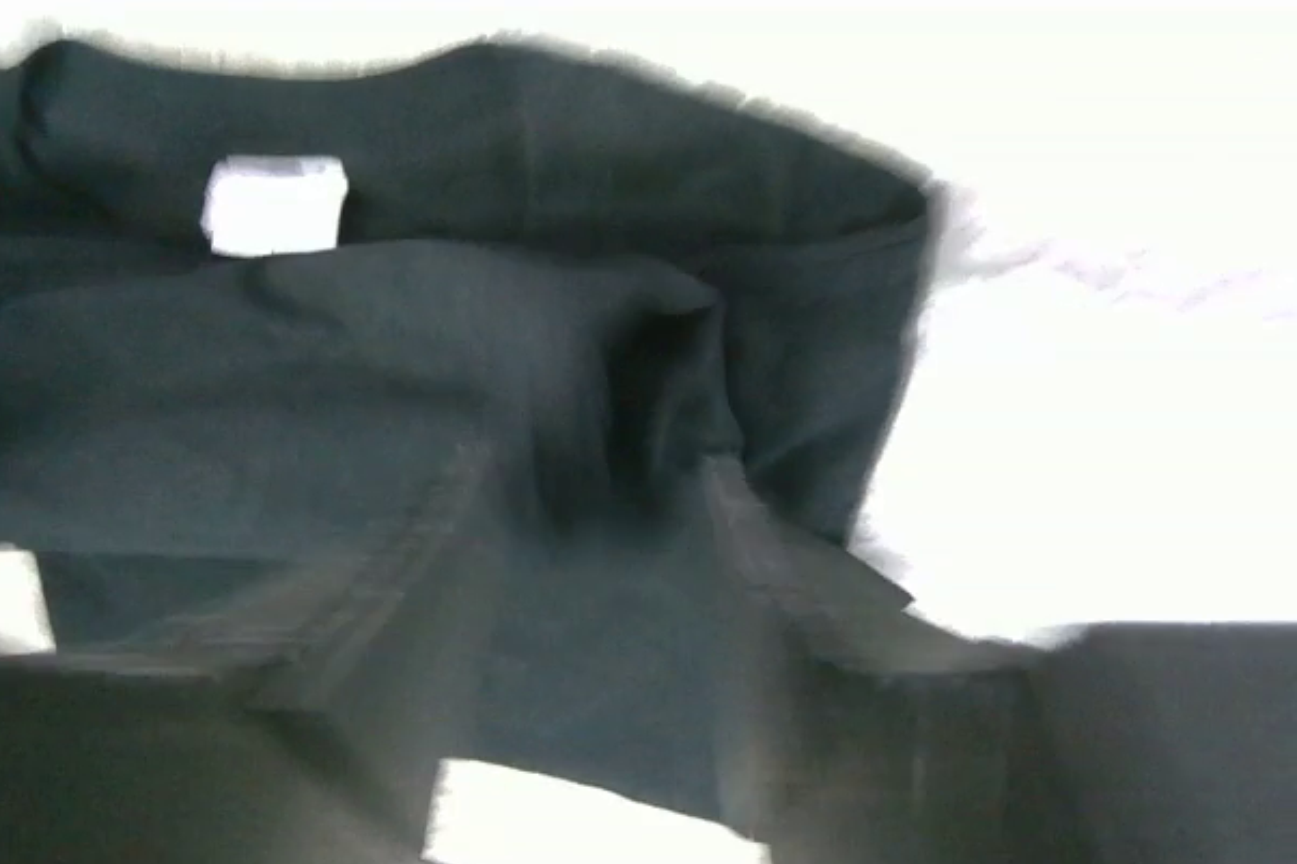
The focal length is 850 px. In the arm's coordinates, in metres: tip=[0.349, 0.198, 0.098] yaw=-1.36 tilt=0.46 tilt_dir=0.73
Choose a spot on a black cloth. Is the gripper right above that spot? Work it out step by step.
Black cloth: pixel (604, 270)
Spot straight below the gripper: (672, 326)
Gap right in the picture ≈ -0.016 m
Gap up in the picture ≈ 0.014 m
Picture right, in the arm's axes = (cos(yaw), sin(yaw)) = (cos(-1.36), sin(-1.36)) = (0.209, -0.978)
Picture up, in the arm's axes = (-sin(yaw), cos(yaw)) = (0.978, 0.209)
Move = gap right × picture right + gap up × picture up = -0.016 × (0.209, -0.978) + 0.014 × (0.978, 0.209) = (0.010, 0.019) m
New position = tip + move = (0.349, 0.198) + (0.010, 0.019) = (0.359, 0.217) m
Length of the move = √(0.010² + 0.019²) = 0.021 m
Lined up (within 0.02 m)? 0.021 ≥ 0.02, so no
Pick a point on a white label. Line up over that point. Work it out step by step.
White label: pixel (270, 205)
Spot straight below the gripper: (672, 326)
Gap right in the picture ≈ -0.112 m
Gap up in the picture ≈ 0.022 m
Picture right, in the arm's axes = (cos(yaw), sin(yaw)) = (cos(-1.36), sin(-1.36)) = (0.209, -0.978)
Picture up, in the arm's axes = (-sin(yaw), cos(yaw)) = (0.978, 0.209)
Move = gap right × picture right + gap up × picture up = -0.112 × (0.209, -0.978) + 0.022 × (0.978, 0.209) = (-0.002, 0.114) m
New position = tip + move = (0.349, 0.198) + (-0.002, 0.114) = (0.347, 0.312) m
Length of the move = √((-0.002)² + 0.114²) = 0.114 m
Already lined up (within 0.02 m)? 0.114 ≥ 0.02, so no
